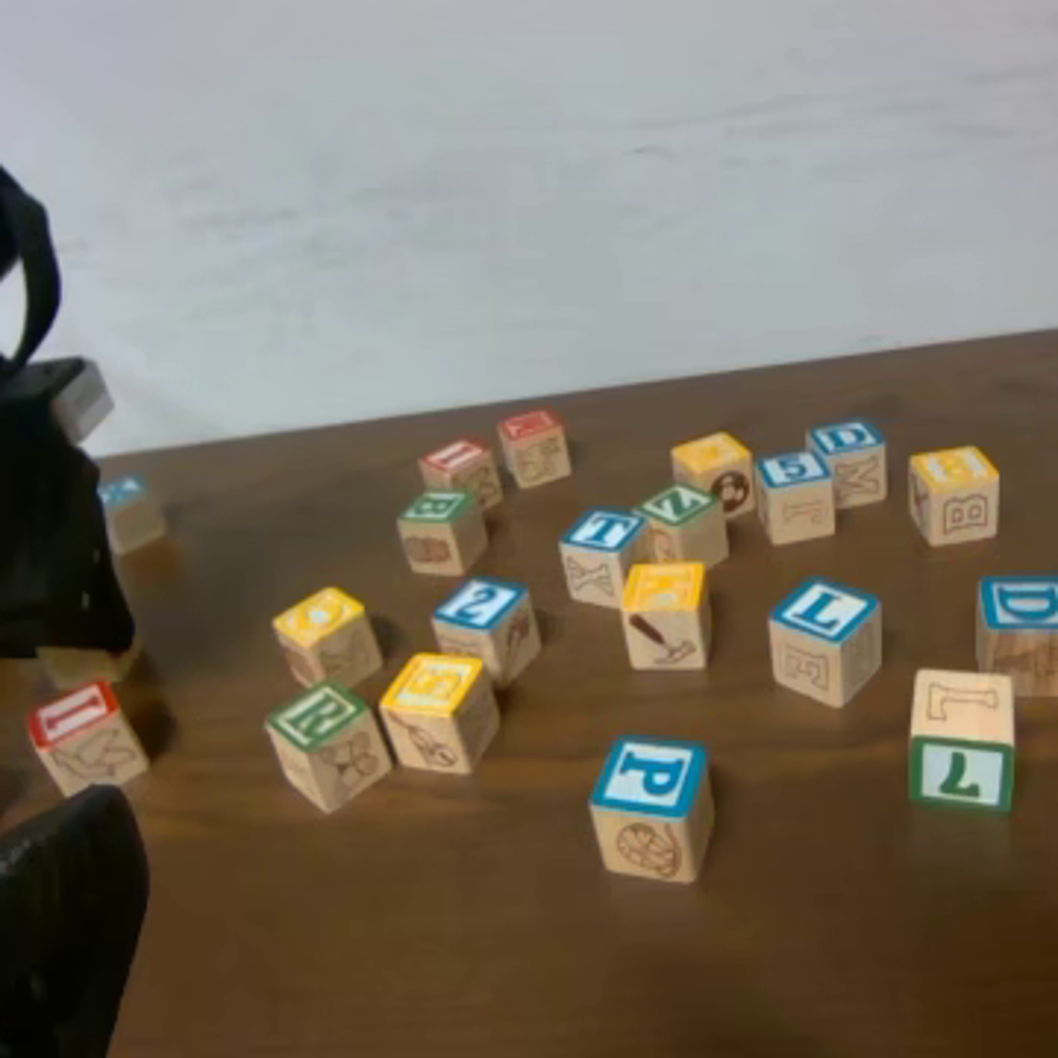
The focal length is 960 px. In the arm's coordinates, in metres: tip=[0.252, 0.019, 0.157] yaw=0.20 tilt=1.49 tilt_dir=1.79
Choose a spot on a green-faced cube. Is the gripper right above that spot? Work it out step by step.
Green-faced cube: pixel (324, 733)
Where the gripper would land: below the picture
Error right in the picture ≈ -0.127 m
Error up in the picture ≈ 0.186 m
Picture right, in the arm's axes = (cos(yaw), sin(yaw)) = (cos(0.20), sin(0.20)) = (0.980, 0.199)
Picture up, in the arm's axes = (-sin(yaw), cos(yaw)) = (-0.199, 0.980)
Move = error right * picture right + error up * picture up = -0.127 * (0.980, 0.199) + 0.186 * (-0.199, 0.980) = (-0.161, 0.157) m
Goal = tip + move = (0.252, 0.019) + (-0.161, 0.157) = (0.091, 0.176) m
Distance to move = sqrt((-0.161)^2 + 0.157^2) = 0.225 m
Lined up (within 0.02 m)? 0.225 >= 0.02, so no
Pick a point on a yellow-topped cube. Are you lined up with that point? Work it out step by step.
Yellow-topped cube: pixel (665, 592)
Where the gripper would land: below the picture
Error right in the picture ≈ -0.005 m
Error up in the picture ≈ 0.243 m
Picture right, in the arm's axes = (cos(yaw), sin(yaw)) = (cos(0.20), sin(0.20)) = (0.980, 0.199)
Picture up, in the arm's axes = (-sin(yaw), cos(yaw)) = (-0.199, 0.980)
Move = error right * picture right + error up * picture up = -0.005 * (0.980, 0.199) + 0.243 * (-0.199, 0.980) = (-0.053, 0.237) m
Goal = tip + move = (0.252, 0.019) + (-0.053, 0.237) = (0.199, 0.256) m
Distance to move = sqrt((-0.053)^2 + 0.237^2) = 0.243 m
Lined up (within 0.02 m)? 0.243 >= 0.02, so no
